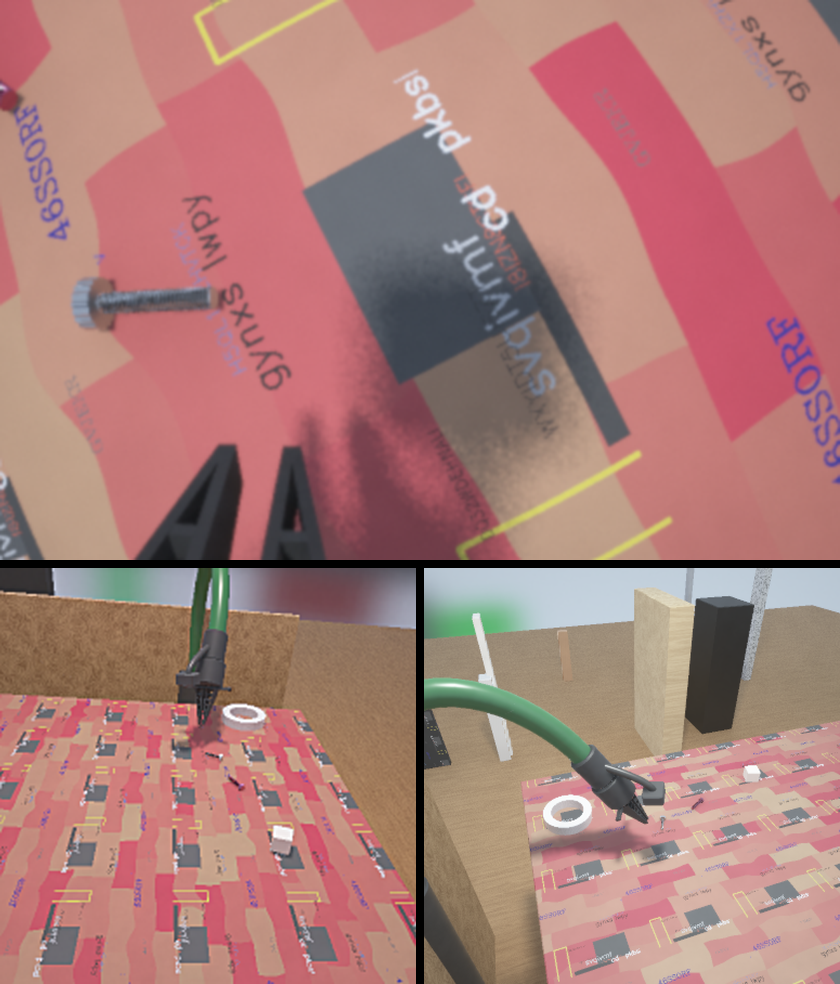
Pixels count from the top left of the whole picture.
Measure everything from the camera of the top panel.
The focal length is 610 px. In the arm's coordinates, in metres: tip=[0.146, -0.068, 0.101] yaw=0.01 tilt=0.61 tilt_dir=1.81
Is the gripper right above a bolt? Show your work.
Bolt: pixel (105, 302)
Spot straight below the gripper: (336, 427)
Error right in the image ≈ -0.061 m
Error up in the image ≈ 0.031 m
Image right, in the arm's axes = (cos(yaw), sin(yaw)) = (cos(0.01), sin(0.01)) = (1.000, 0.010)
Image up, in the arm's axes = (-sin(yaw), cos(yaw)) = (-0.010, 1.000)
Move = error right · image right + error up · image up = -0.061 · (1.000, 0.010) + 0.031 · (-0.010, 1.000) = (-0.061, 0.030) m
New position = tip + move = (0.146, -0.068) + (-0.061, 0.030) = (0.085, -0.038) m
Length of the move = √((-0.061)² + 0.030²) = 0.068 m
Lined up (within 0.02 m)? 0.068 ≥ 0.02, so no
